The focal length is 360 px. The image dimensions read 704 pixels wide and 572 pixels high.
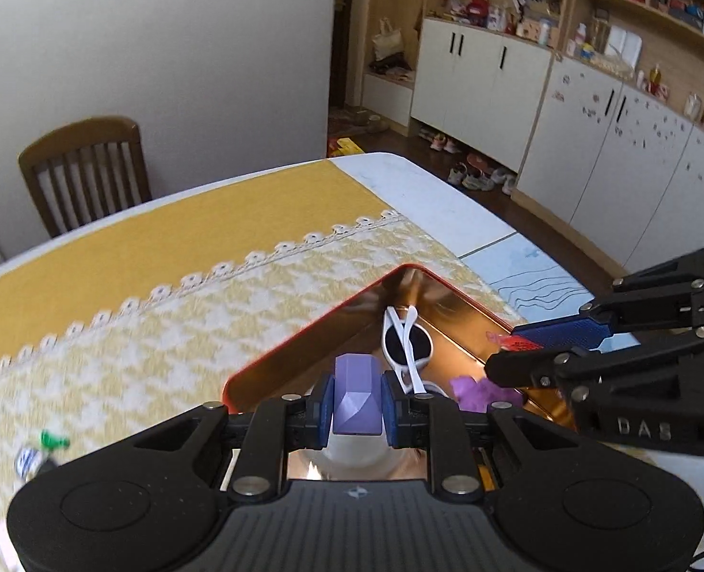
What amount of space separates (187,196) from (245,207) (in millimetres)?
96

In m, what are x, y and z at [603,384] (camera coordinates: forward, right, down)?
(0.096, 0.085, 0.033)

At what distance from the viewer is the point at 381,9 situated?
2.263 m

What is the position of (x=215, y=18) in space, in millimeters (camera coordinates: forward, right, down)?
(773, -400, -785)

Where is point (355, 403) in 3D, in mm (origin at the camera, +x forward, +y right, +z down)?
(141, 1, 48)

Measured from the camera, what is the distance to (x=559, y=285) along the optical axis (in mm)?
379

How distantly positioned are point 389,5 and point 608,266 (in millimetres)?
2535

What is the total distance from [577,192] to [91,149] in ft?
6.962

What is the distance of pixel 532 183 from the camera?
183.5 centimetres

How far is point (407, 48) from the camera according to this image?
245.5 centimetres

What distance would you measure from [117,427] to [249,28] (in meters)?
1.108

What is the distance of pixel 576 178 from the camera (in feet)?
5.173

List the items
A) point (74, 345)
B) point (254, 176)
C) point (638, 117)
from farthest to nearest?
point (638, 117) > point (254, 176) > point (74, 345)

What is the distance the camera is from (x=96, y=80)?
67.9cm

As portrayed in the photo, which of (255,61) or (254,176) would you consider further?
(255,61)

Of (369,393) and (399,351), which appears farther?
(399,351)

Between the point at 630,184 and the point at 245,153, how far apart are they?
1.756 meters

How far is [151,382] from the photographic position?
0.835ft

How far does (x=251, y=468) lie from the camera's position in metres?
0.064

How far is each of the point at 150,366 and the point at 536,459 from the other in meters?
0.294

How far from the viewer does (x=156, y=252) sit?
1.186ft

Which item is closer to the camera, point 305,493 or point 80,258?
point 305,493

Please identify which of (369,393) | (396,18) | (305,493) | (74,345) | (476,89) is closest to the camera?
(305,493)
